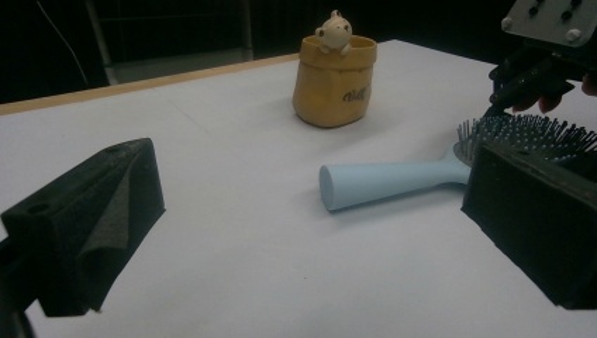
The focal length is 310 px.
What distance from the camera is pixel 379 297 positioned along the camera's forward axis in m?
0.156

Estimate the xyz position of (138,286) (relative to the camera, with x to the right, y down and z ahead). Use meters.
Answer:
(-0.083, 0.060, 0.157)

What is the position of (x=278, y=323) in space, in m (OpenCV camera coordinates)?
(-0.010, 0.073, 0.144)

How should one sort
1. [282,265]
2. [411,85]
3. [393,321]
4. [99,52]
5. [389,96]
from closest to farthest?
1. [393,321]
2. [282,265]
3. [389,96]
4. [411,85]
5. [99,52]

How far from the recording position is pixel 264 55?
72.14 inches

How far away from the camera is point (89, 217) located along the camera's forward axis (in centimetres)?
6.1

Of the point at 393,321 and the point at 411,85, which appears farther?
the point at 411,85

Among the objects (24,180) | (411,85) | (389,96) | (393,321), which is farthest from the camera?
(411,85)

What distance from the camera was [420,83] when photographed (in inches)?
17.38

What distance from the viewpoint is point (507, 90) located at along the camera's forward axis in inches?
9.79

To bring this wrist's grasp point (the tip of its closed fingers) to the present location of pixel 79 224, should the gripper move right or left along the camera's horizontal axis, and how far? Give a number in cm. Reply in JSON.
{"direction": "left", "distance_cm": 4.7}

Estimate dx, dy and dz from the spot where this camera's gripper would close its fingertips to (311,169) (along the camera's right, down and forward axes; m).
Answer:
(0.006, 0.005, 0.143)

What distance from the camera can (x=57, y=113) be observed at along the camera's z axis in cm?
32.0

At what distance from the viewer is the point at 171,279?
0.161m

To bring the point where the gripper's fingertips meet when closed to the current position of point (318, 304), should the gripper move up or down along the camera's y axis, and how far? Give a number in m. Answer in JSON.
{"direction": "down", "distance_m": 0.072}

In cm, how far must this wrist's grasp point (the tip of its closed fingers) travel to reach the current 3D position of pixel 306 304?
8.5

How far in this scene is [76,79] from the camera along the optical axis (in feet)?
4.499

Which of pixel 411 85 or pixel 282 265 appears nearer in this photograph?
pixel 282 265

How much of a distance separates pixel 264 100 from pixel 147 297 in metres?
0.266

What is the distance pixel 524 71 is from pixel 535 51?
0.054 feet

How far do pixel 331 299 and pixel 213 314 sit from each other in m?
0.058

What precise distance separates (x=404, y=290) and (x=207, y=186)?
0.150 meters

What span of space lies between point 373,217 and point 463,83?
346mm

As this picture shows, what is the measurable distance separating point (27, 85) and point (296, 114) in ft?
4.765

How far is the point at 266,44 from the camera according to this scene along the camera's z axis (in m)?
1.809

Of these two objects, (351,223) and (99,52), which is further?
(99,52)

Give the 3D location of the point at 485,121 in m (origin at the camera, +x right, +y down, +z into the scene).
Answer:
(0.156, -0.040, 0.254)
